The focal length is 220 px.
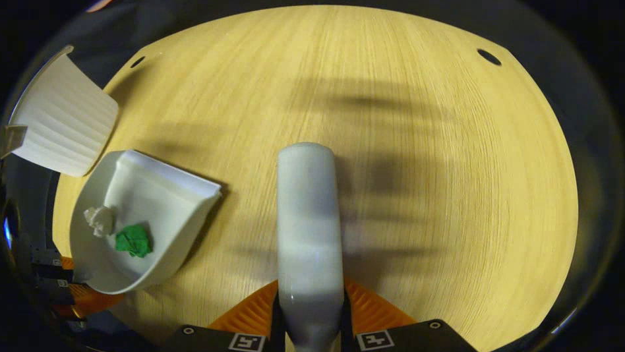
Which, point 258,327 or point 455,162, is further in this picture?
point 455,162

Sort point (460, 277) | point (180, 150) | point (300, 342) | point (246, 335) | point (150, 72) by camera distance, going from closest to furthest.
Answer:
point (246, 335) → point (300, 342) → point (460, 277) → point (180, 150) → point (150, 72)

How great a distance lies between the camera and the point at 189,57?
0.846ft

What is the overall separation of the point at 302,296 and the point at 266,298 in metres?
0.022

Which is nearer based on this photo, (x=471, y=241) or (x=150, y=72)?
(x=471, y=241)

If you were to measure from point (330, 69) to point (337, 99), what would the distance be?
5.1 centimetres

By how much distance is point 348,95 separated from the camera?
0.640 feet

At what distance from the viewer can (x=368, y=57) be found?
0.683 feet

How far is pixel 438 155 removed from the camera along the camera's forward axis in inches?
6.69

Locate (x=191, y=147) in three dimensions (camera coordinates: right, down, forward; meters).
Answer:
(-0.128, -0.037, 0.196)

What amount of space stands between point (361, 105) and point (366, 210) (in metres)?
0.113

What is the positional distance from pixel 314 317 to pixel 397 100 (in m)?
0.217

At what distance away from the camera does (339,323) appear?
0.300 feet

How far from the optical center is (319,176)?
0.122 meters

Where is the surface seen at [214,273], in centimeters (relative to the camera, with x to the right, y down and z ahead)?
(-8.9, 10.0, 15.8)

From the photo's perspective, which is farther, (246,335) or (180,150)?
(180,150)

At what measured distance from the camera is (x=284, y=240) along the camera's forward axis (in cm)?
10.9

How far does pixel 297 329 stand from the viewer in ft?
0.290

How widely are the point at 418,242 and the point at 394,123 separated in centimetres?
12.2

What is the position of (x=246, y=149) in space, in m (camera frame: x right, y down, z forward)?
(-0.061, -0.028, 0.187)

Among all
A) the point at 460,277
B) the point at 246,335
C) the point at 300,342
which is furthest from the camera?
the point at 460,277

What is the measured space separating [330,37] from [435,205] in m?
0.260

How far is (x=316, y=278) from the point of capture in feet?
0.322
